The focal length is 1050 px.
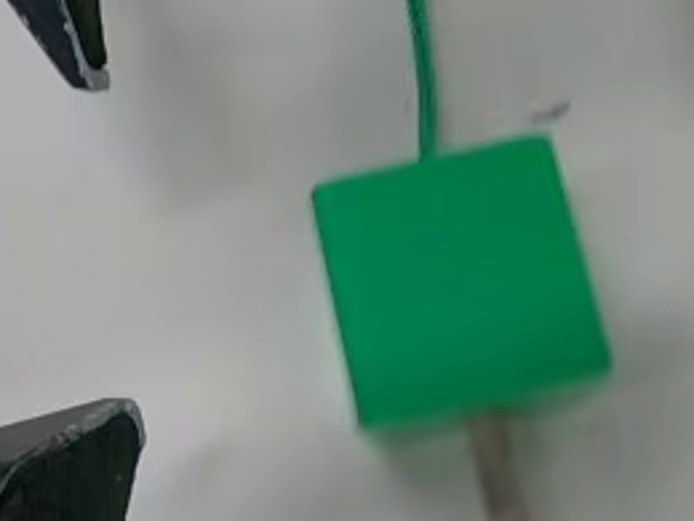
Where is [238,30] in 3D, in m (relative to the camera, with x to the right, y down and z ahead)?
(-0.015, -0.033, 0.153)

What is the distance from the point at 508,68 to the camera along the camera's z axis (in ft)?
0.483

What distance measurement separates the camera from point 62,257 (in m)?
0.148

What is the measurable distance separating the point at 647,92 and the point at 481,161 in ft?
0.130

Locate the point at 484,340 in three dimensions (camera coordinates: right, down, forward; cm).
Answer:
(1.5, 0.9, 11.1)

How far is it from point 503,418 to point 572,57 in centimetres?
5.2

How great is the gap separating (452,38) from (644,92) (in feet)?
0.091

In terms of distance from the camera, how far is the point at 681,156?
14.1 centimetres

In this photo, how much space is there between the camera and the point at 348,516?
0.132 meters

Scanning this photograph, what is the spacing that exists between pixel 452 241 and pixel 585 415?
34 mm

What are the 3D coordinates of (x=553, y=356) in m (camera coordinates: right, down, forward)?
(0.022, 0.010, 0.110)

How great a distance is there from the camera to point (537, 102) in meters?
0.145

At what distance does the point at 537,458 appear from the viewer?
0.132m

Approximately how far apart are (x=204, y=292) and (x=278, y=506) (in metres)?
0.031

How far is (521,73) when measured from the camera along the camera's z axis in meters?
0.147

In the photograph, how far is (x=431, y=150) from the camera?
0.144 metres

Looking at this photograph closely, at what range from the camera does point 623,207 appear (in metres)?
0.140

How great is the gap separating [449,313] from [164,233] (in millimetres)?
51
